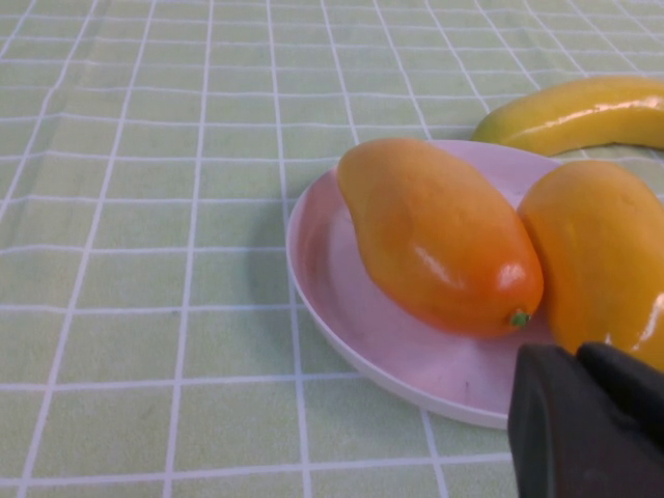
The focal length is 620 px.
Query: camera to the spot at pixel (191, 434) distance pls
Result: Roughly 23.8 centimeters.
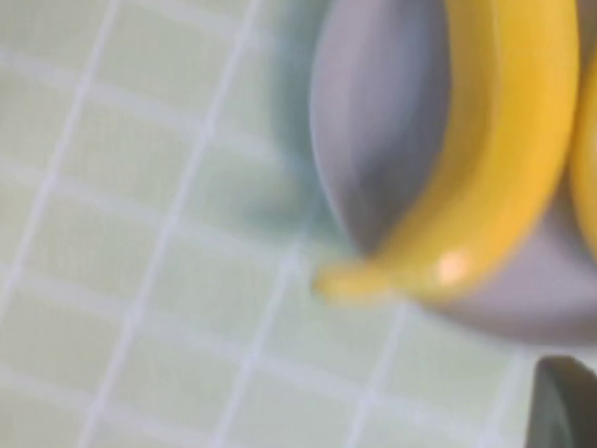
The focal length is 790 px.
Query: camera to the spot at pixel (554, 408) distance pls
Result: Roughly 10.7 centimeters.
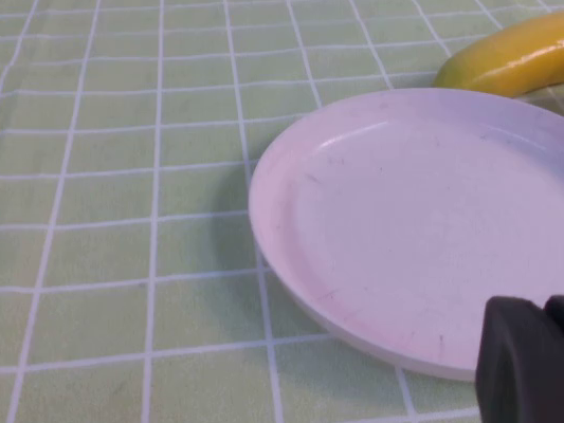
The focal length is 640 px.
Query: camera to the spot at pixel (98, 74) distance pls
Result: Roughly 42.2 centimeters.
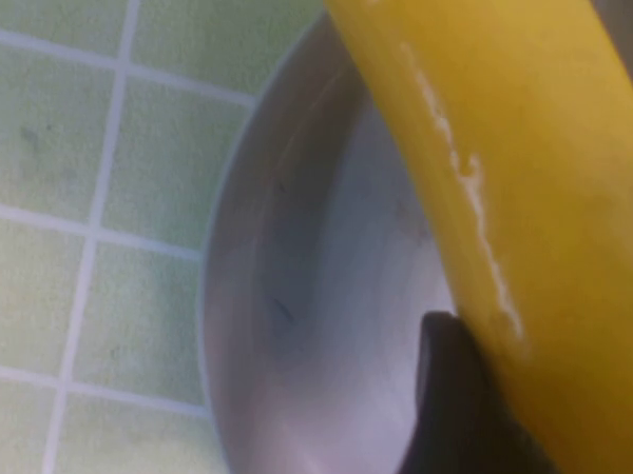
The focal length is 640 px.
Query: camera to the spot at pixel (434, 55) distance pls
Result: Roughly 9.5 centimeters.
